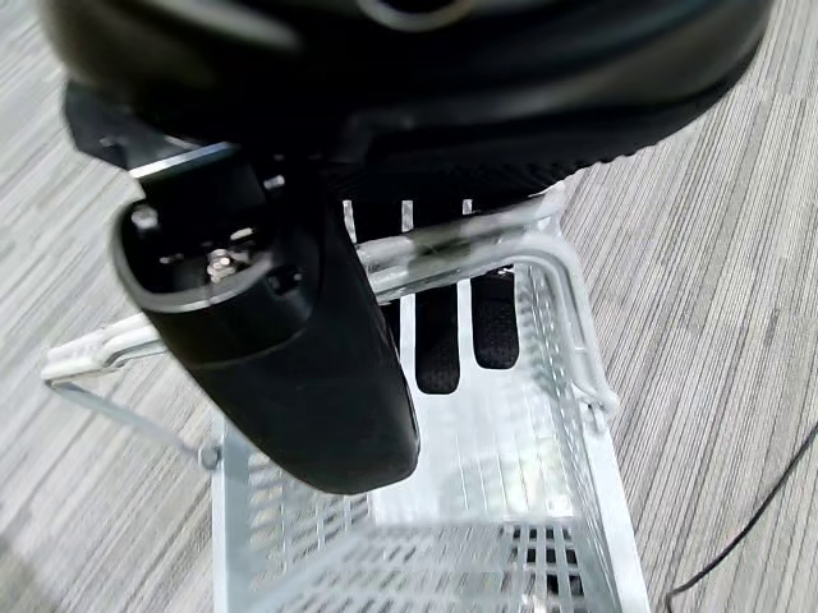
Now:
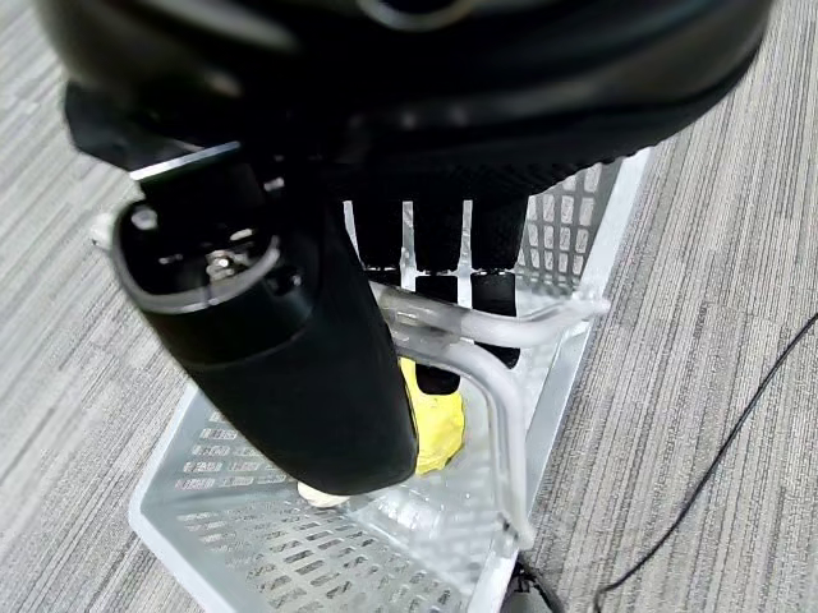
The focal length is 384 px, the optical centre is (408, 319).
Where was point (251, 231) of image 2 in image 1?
on the gripper
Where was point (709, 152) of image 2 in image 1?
[779, 163]
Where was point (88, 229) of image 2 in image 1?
hidden
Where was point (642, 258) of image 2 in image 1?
[709, 264]
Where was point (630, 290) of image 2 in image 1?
[697, 295]
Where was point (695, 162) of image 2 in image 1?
[765, 172]
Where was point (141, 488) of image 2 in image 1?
hidden
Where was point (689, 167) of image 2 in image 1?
[758, 177]
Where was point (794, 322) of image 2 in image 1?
out of view
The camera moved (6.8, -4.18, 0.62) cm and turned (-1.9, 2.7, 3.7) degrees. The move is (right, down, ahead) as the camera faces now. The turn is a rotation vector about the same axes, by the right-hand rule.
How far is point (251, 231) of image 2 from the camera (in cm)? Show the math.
Match in image 1: it moves with the camera, so can't triangulate
Depth: about 6.0 cm
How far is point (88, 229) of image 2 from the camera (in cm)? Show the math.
Match in image 1: hidden, so can't triangulate
Depth: about 99.0 cm
